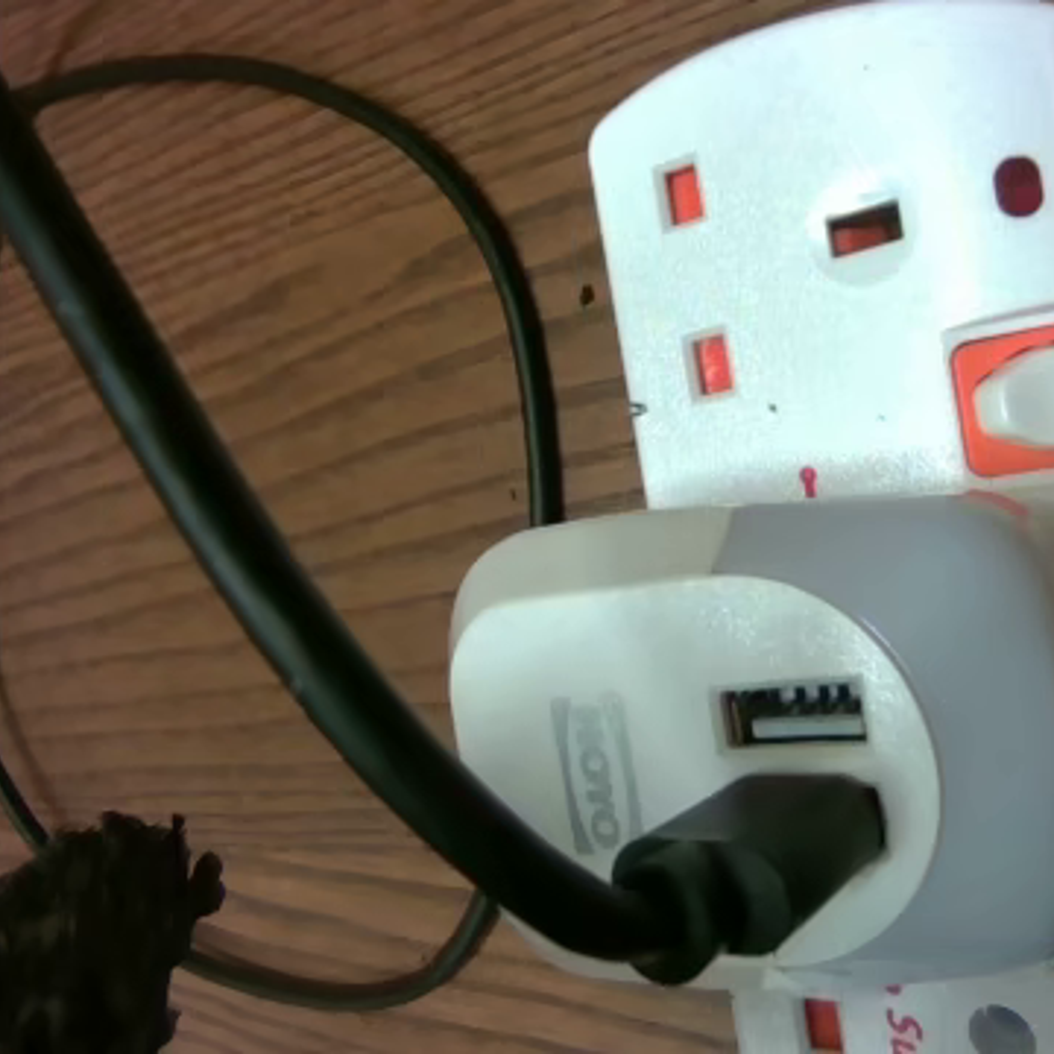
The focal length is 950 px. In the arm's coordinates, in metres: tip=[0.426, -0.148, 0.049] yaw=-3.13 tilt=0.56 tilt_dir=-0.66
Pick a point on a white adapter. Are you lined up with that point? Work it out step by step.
White adapter: pixel (701, 645)
Where the gripper would land: (654, 871)
Error right in the picture ≈ 0.005 m
Error up in the picture ≈ 0.025 m
Picture right, in the arm's axes = (cos(yaw), sin(yaw)) = (cos(-3.13), sin(-3.13)) = (-1.000, -0.012)
Picture up, in the arm's axes = (-sin(yaw), cos(yaw)) = (0.012, -1.000)
Move = error right × picture right + error up × picture up = 0.005 × (-1.000, -0.012) + 0.025 × (0.012, -1.000) = (-0.005, -0.025) m
Target = tip + move = (0.426, -0.148) + (-0.005, -0.025) = (0.421, -0.173) m
Distance to move = √((-0.005)² + (-0.025)²) = 0.025 m
Lined up (within 0.02 m)? 0.025 ≥ 0.02, so no
